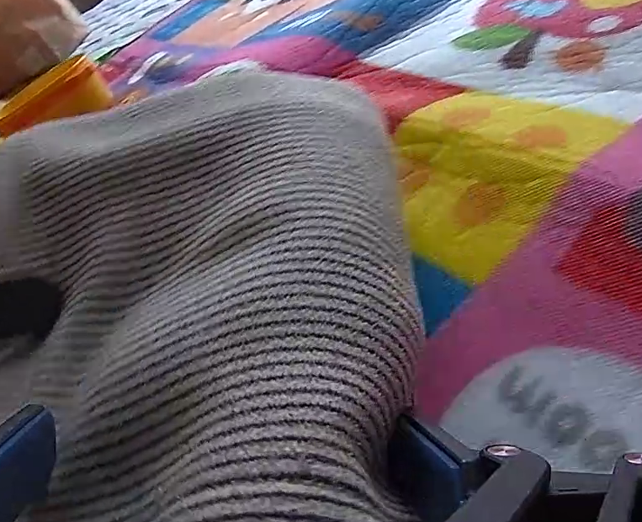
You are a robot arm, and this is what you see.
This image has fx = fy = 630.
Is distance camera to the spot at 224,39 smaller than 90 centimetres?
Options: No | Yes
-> Yes
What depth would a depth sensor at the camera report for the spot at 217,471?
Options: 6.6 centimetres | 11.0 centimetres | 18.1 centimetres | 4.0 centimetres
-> 11.0 centimetres
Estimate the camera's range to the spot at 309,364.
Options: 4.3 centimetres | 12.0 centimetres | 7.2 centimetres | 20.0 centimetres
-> 12.0 centimetres
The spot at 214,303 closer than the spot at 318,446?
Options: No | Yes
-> No
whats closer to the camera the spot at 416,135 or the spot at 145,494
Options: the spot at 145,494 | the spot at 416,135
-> the spot at 145,494
